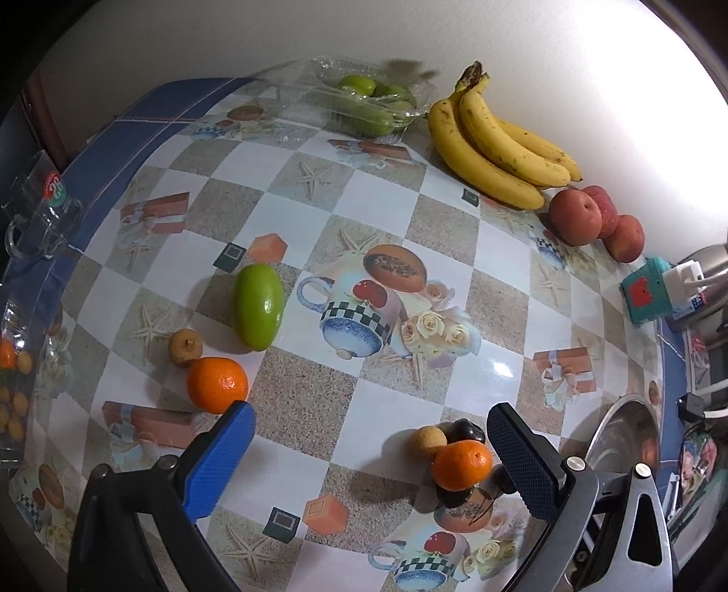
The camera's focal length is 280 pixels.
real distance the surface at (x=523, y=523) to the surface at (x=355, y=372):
7.9 in
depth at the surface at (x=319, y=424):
6.8 in
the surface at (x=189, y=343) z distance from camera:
6.0 in
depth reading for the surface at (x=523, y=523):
6.5 in
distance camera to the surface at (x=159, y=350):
6.5 in
